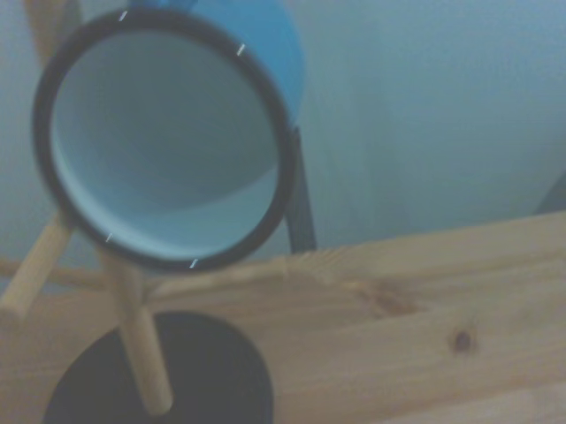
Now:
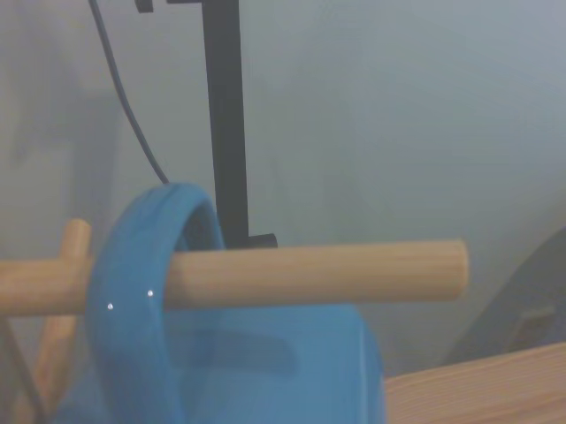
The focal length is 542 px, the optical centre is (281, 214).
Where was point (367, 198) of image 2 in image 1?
[399, 108]
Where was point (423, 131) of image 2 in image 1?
[449, 38]
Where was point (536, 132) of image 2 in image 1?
[564, 38]
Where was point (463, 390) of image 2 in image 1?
[467, 241]
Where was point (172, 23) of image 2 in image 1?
out of view
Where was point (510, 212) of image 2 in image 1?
[545, 122]
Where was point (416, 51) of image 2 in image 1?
out of view
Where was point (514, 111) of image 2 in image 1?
[540, 16]
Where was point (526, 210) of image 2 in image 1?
[561, 120]
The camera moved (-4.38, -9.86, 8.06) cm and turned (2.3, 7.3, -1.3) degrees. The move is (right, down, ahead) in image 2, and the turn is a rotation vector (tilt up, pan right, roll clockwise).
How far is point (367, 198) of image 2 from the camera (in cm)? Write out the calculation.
Match in image 1: (399, 108)
Lens distortion: small
Corrected for the turn = (399, 108) rotated by (-2.3, -7.3, 1.3) degrees = (330, 134)
Disparity in y = 134 - 198 = -64 px
Pixels from centre = 134 - 214 = -80 px
Depth = (focal length * move down - pixels from centre * move ahead) / disparity = (542 * (-9.86) - (-80) * 8.06) / (-64) = (-5344.12 - (-644.8)) / (-64) = -4699.32 / (-64) = 73.4 cm
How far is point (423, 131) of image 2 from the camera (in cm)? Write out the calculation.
Match in image 1: (449, 38)
Lens distortion: small
Corrected for the turn = (449, 38) rotated by (-2.3, -7.3, 1.3) degrees = (378, 70)
Disparity in y = 70 - 131 = -61 px
Pixels from centre = 70 - 214 = -144 px
Depth = (focal length * move down - pixels from centre * move ahead) / disparity = (542 * (-9.86) - (-144) * 8.06) / (-61) = (-5344.12 - (-1160.64)) / (-61) = -4183.48 / (-61) = 68.6 cm
